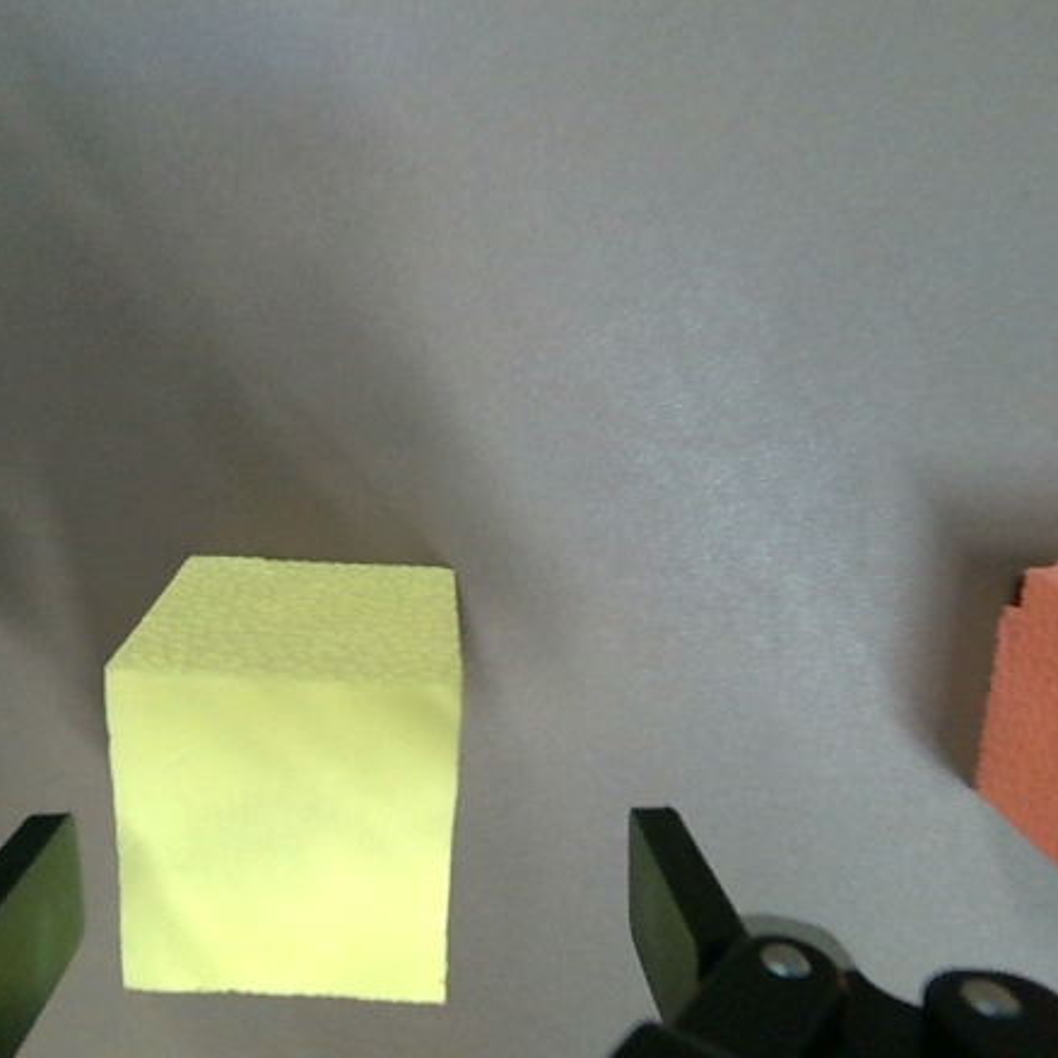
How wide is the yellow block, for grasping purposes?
0.057 m
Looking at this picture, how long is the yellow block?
0.083 m
